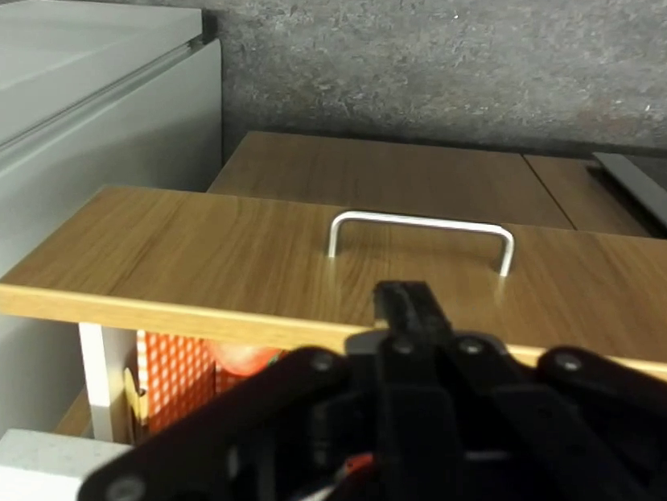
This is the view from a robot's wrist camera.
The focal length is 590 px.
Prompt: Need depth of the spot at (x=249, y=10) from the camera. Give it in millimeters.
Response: Looks like 1006 mm.

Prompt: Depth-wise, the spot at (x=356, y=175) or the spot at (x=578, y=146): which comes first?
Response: It's the spot at (x=356, y=175).

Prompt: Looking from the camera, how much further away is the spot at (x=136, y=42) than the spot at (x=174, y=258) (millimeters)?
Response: Around 331 mm, I think.

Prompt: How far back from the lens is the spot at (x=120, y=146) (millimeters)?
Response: I'd say 653 mm.

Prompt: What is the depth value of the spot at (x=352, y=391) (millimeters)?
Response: Maybe 122 mm.

